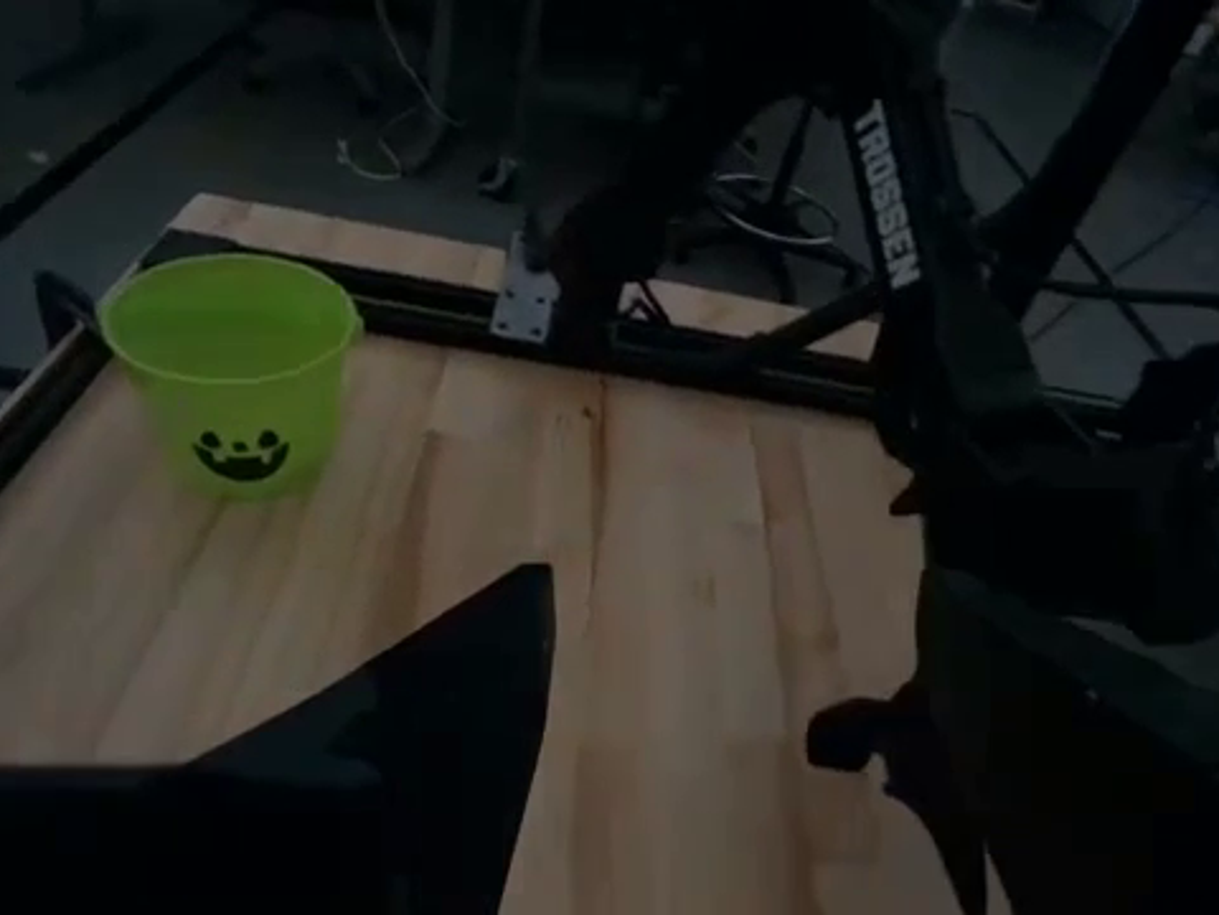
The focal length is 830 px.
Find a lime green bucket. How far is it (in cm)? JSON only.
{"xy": [234, 326], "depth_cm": 58.5}
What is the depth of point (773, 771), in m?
0.518
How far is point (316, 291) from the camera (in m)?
0.579
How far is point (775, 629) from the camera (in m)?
0.604
